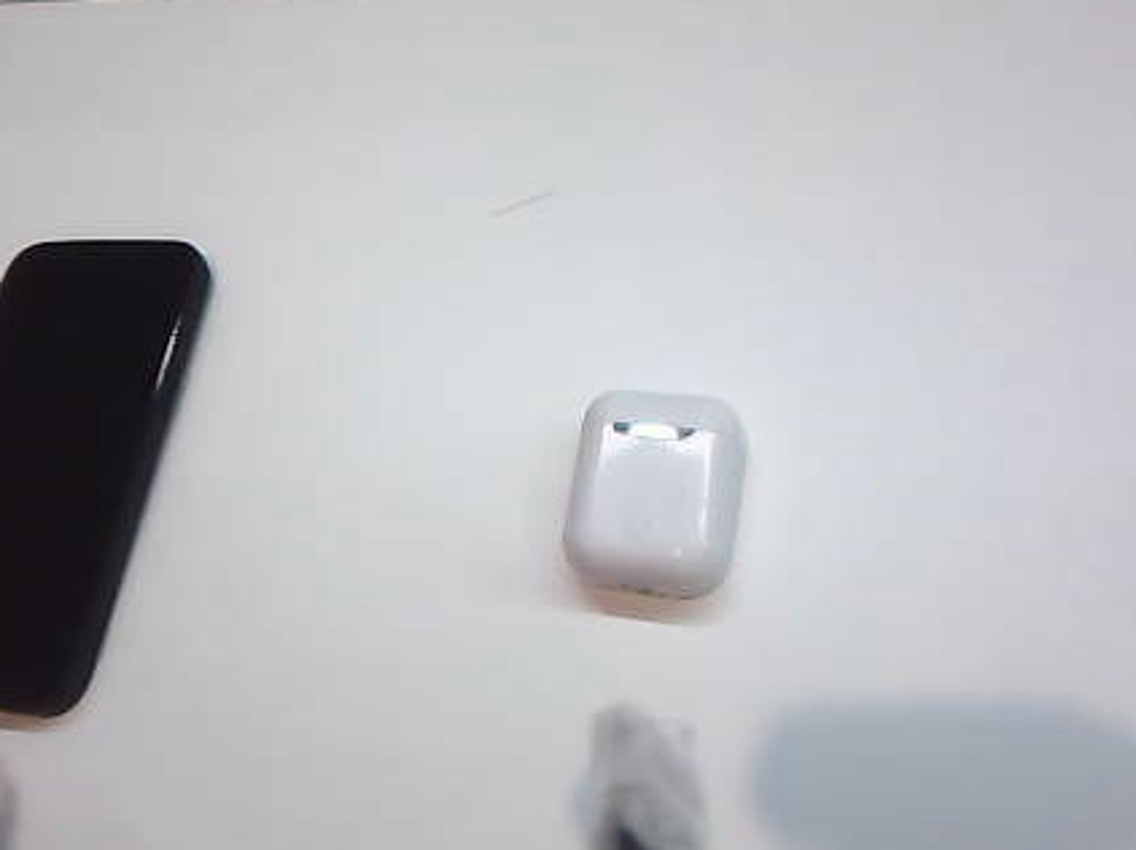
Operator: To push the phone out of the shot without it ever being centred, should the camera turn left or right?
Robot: right
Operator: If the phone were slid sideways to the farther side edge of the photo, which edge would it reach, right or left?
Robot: right
